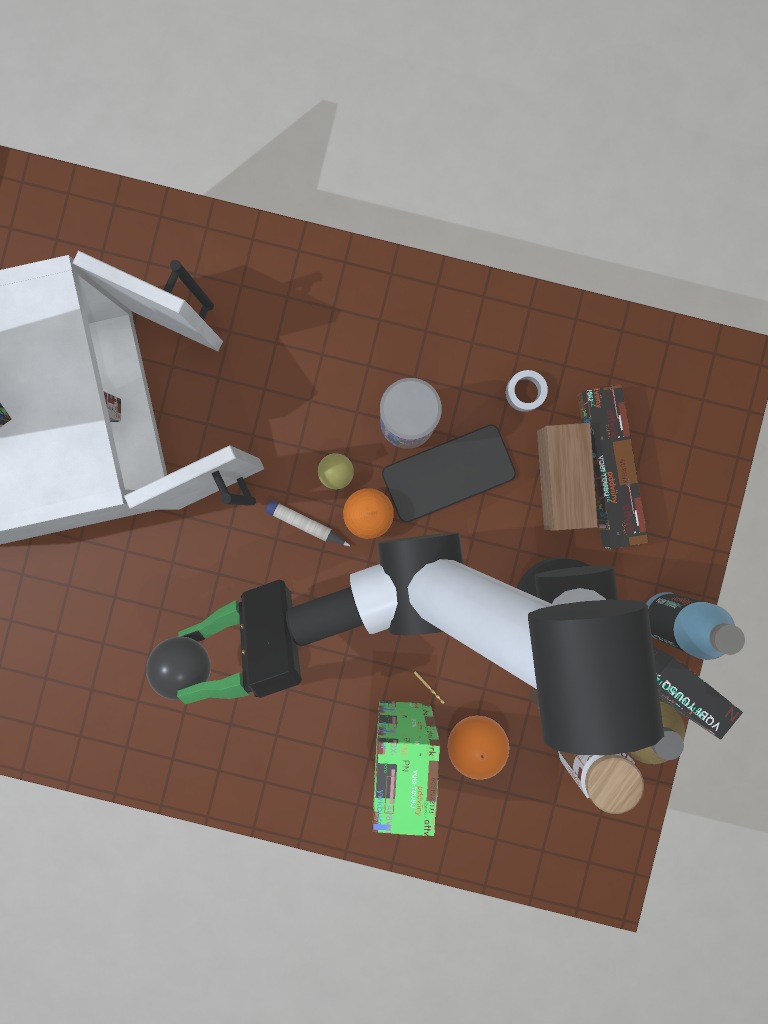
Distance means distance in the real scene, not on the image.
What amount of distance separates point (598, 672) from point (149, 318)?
67.7cm

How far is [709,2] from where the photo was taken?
1.54m

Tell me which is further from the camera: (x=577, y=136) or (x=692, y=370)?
(x=577, y=136)

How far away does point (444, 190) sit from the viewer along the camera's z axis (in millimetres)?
1538

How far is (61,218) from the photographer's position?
932mm

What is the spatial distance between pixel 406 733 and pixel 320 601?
0.542 ft

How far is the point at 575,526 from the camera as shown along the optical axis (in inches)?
34.43

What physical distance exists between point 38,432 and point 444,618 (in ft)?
1.43

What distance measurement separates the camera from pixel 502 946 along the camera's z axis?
5.032 ft

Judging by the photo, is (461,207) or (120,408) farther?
(461,207)

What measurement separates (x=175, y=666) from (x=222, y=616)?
0.08 meters

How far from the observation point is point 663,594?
918 millimetres

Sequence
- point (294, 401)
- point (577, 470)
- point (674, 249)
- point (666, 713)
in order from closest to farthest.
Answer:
point (666, 713)
point (577, 470)
point (294, 401)
point (674, 249)

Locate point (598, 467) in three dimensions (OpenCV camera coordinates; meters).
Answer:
(0.251, -0.052, 0.892)

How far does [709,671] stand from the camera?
5.037 ft

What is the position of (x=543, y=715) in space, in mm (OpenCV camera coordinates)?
(116, 148, 556)

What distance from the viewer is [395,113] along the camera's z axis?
1538mm
